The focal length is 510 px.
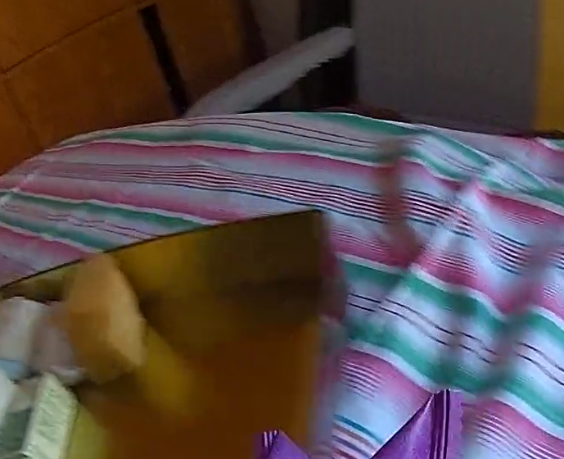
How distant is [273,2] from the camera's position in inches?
54.85

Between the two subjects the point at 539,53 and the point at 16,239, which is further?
the point at 539,53

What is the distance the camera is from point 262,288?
1.083ft

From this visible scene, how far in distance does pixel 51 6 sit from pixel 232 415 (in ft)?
3.485

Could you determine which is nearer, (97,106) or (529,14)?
(529,14)

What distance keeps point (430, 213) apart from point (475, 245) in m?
0.041

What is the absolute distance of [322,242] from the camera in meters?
0.277

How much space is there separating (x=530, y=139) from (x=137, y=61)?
38.89 inches

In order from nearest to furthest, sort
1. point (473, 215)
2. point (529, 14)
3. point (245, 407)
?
point (245, 407), point (473, 215), point (529, 14)

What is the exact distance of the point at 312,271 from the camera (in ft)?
1.037

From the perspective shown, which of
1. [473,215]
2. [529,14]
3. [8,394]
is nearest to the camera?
[8,394]

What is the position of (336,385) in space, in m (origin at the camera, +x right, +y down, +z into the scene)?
(0.027, 0.078, 0.244)

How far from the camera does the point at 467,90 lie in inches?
34.64

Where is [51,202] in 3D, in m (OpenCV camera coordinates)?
(-0.298, -0.053, 0.613)

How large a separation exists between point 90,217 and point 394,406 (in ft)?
1.335

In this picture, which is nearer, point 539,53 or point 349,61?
point 539,53

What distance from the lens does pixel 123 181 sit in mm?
574

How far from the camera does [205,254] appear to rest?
0.327 m

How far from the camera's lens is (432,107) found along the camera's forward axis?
944 mm

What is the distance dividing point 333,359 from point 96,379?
0.516ft

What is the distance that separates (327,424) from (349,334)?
0.192 ft

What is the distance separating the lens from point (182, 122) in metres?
0.640

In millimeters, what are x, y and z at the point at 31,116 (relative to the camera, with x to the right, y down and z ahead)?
(-535, -280, 987)
